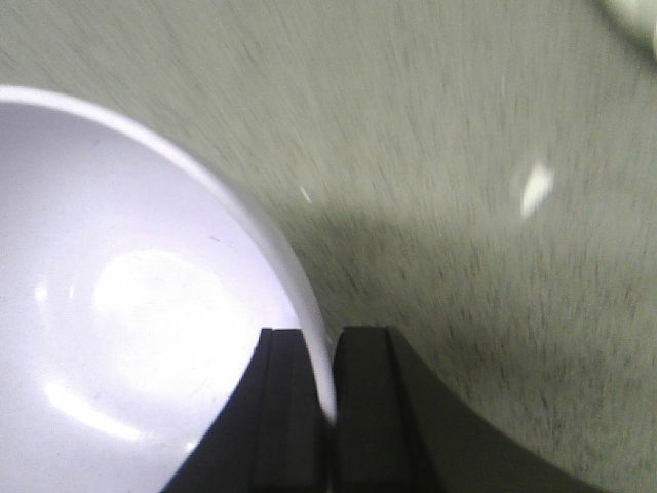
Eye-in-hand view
Does the camera see the spot at (157, 100) from a shorter distance than the spot at (407, 385)? Return JSON. Answer: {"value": false}
Now determine: the spot at (40, 304) or the spot at (202, 95), which is farther from the camera? Return JSON. Answer: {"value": "spot at (202, 95)"}
Compute the depth of the spot at (179, 339) in camera coordinates. Give it in centimeters. Return JSON. Answer: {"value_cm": 16.3}
Along the viewing direction, how far away is the spot at (351, 73)? Give it in centimeters. Return JSON. Answer: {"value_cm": 35.8}
What's the distance to the spot at (593, 255) from the camera position? Give it in centimeters. Return JSON. Answer: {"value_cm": 31.0}
